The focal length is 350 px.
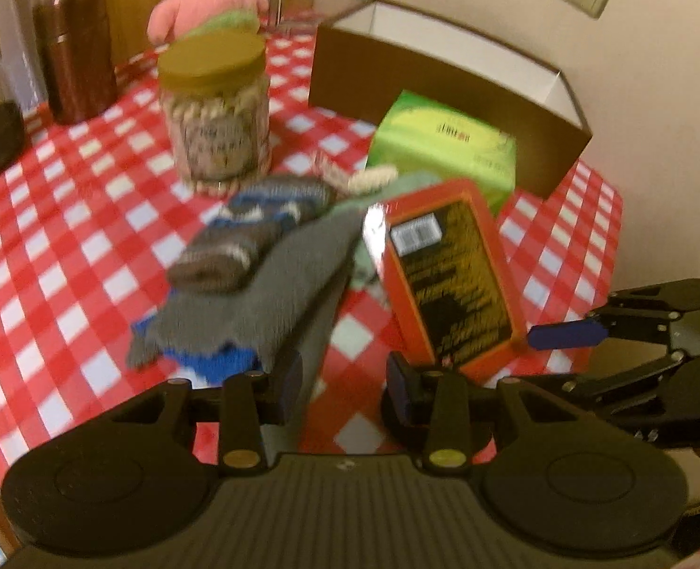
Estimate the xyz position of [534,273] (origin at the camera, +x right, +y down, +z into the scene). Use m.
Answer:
(0.192, -0.010, 0.332)

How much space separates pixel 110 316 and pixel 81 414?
0.271ft

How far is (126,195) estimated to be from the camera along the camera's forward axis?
0.296m

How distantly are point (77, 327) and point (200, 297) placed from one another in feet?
0.393

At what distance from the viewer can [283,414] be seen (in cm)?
9.5

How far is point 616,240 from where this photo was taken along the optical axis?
0.398m

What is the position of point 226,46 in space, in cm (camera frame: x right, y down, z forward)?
(-10.1, -19.3, 22.7)

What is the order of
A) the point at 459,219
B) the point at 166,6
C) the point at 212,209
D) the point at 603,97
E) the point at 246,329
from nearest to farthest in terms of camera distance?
1. the point at 246,329
2. the point at 459,219
3. the point at 212,209
4. the point at 166,6
5. the point at 603,97

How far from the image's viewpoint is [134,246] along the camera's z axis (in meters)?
0.269

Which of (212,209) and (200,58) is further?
(212,209)

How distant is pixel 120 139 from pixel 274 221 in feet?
0.923

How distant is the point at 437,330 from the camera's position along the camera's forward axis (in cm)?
25.8

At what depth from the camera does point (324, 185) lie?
0.899ft

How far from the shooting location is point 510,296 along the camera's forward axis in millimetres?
271

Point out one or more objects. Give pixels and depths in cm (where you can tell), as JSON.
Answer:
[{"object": "red-checked tablecloth", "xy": [71, 267], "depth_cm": 24.3}, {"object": "pink plush", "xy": [198, 2], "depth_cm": 35.8}, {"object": "brown flask", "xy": [78, 54]}, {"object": "red snack packet", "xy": [448, 276], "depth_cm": 26.0}, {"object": "tan lid", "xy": [212, 57], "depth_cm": 21.6}, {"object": "green carton", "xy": [443, 144], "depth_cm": 28.1}]

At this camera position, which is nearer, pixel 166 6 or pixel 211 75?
pixel 211 75

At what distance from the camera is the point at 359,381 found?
250 mm

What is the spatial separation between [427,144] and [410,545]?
0.961 feet
